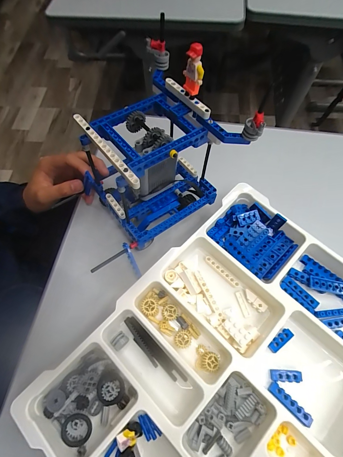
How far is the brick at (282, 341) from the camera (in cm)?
29.1
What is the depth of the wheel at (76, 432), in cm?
25.5
